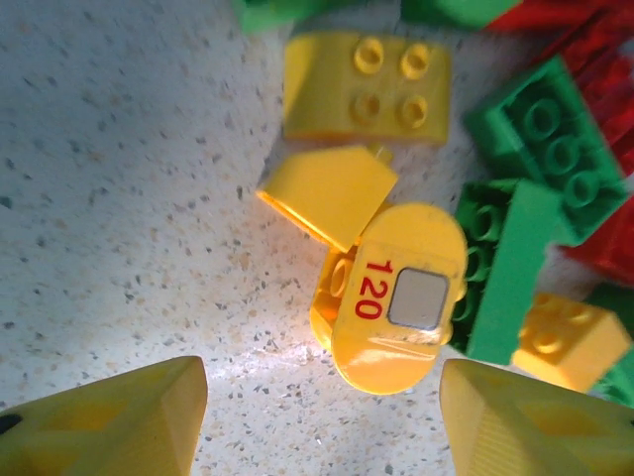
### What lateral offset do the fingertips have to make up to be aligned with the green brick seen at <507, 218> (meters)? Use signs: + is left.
-0.062

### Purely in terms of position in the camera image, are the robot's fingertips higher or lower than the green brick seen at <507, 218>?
lower

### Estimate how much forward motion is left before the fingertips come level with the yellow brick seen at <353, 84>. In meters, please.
0.064

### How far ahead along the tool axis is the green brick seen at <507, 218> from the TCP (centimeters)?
5.1

